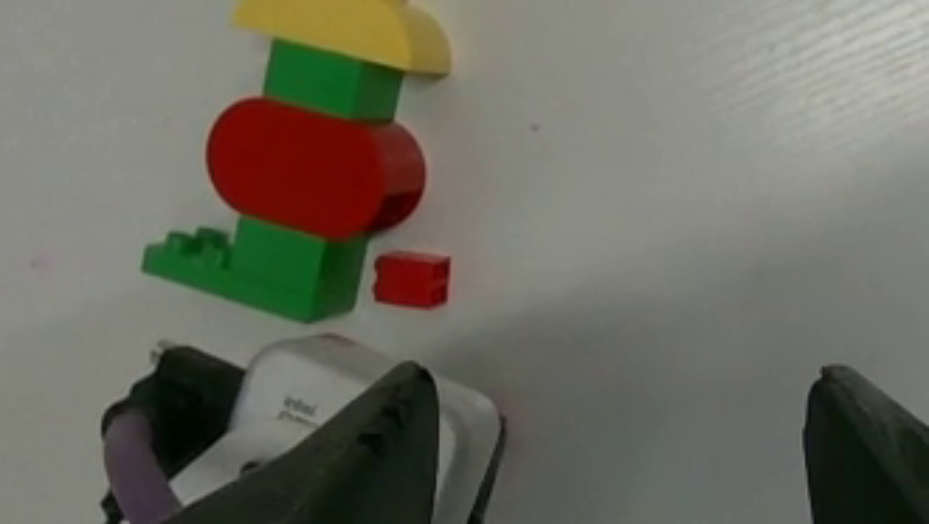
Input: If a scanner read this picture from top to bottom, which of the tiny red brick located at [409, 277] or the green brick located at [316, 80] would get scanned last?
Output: the tiny red brick
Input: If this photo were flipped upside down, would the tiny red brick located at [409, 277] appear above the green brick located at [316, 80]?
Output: yes
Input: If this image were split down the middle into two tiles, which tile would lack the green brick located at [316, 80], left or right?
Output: right
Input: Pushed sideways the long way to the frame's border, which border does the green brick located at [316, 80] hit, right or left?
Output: right
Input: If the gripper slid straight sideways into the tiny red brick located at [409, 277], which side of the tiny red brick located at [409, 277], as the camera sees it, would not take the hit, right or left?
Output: left
